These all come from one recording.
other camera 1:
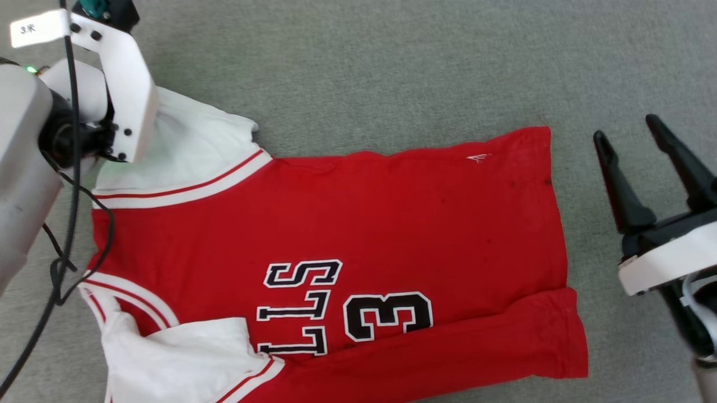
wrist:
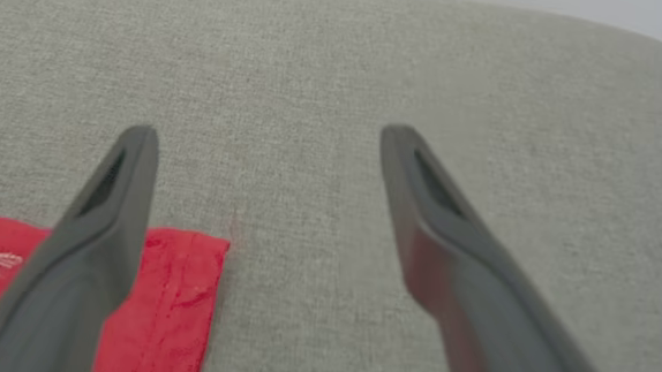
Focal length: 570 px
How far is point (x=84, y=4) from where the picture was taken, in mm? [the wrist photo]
296
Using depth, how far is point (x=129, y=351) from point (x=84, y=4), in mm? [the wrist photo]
208
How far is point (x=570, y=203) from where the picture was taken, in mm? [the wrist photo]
263
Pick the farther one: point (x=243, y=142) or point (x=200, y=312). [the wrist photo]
point (x=243, y=142)
